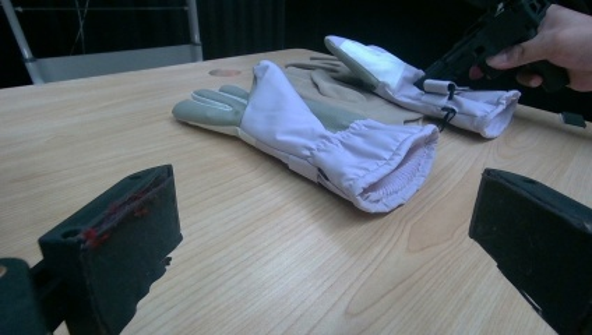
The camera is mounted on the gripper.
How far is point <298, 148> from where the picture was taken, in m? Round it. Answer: About 0.22 m.
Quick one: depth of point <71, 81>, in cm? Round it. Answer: About 40 cm.
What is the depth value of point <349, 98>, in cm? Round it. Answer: About 38 cm.
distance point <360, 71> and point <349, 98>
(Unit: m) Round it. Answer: About 0.04 m.
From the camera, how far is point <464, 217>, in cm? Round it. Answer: About 21 cm.
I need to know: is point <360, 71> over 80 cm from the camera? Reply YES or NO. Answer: NO.
